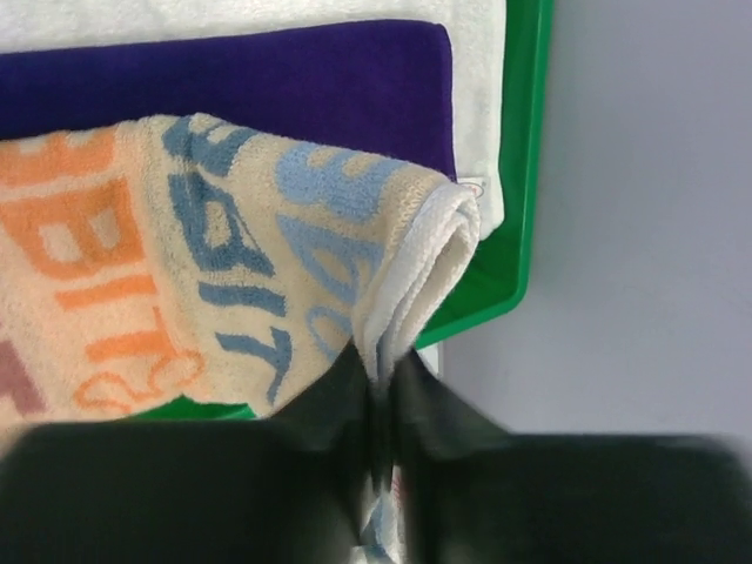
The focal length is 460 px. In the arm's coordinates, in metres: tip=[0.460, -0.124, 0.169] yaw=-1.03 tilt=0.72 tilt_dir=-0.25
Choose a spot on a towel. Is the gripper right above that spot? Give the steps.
Towel: pixel (202, 257)
Going straight down, the gripper lands at: (265, 251)
Gap right in the picture ≈ -0.041 m
Gap up in the picture ≈ 0.020 m
Picture right, in the arm's axes = (cos(yaw), sin(yaw)) = (cos(-1.03), sin(-1.03)) = (0.515, -0.857)
Picture up, in the arm's axes = (-sin(yaw), cos(yaw)) = (0.857, 0.515)
Move = gap right × picture right + gap up × picture up = -0.041 × (0.515, -0.857) + 0.020 × (0.857, 0.515) = (-0.004, 0.045) m
New position = tip + move = (0.460, -0.124) + (-0.004, 0.045) = (0.456, -0.079) m
Length of the move = √((-0.004)² + 0.045²) = 0.045 m
Lined up (within 0.02 m)? 0.045 ≥ 0.02, so no
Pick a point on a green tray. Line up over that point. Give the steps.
Green tray: pixel (491, 287)
Going straight down, the gripper lands at: (265, 251)
Gap right in the picture ≈ 0.164 m
Gap up in the picture ≈ -0.055 m
Picture right, in the arm's axes = (cos(yaw), sin(yaw)) = (cos(-1.03), sin(-1.03)) = (0.515, -0.857)
Picture up, in the arm's axes = (-sin(yaw), cos(yaw)) = (0.857, 0.515)
Move = gap right × picture right + gap up × picture up = 0.164 × (0.515, -0.857) + (-0.055) × (0.857, 0.515) = (0.037, -0.169) m
New position = tip + move = (0.460, -0.124) + (0.037, -0.169) = (0.497, -0.293) m
Length of the move = √(0.037² + (-0.169)²) = 0.173 m
Lined up before the move (within 0.02 m)? 0.173 ≥ 0.02, so no
